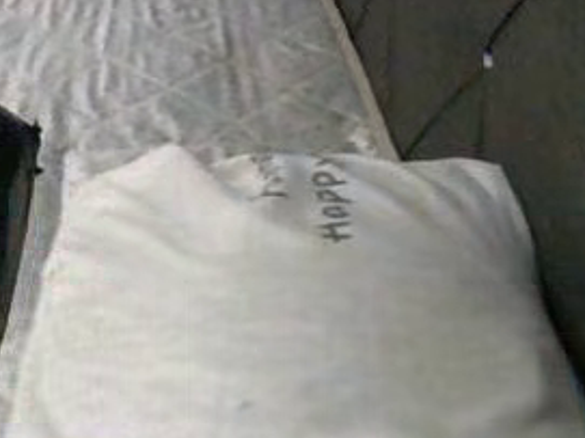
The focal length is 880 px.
How do the spot at x=337, y=22 and the spot at x=497, y=126 compare, which is closer to the camera? The spot at x=497, y=126.
Range to the spot at x=465, y=436? A rough figure will do. Write numbers in words. Thirty-nine centimetres.
Work out which of the spot at x=391, y=402 and the spot at x=7, y=152 is closer to the camera. The spot at x=7, y=152.
how far away is the spot at x=100, y=322 from the camera in this shot
A rough figure will do. Write numbers in words. Forty-seven centimetres.
what depth is the spot at x=275, y=9 at
A rough figure will do. Write numbers in words. One hundred six centimetres.
Any idea how far the spot at x=275, y=9 is from the spot at x=497, y=126? A rough figure will do. Write numbers in words. Fifty-two centimetres.
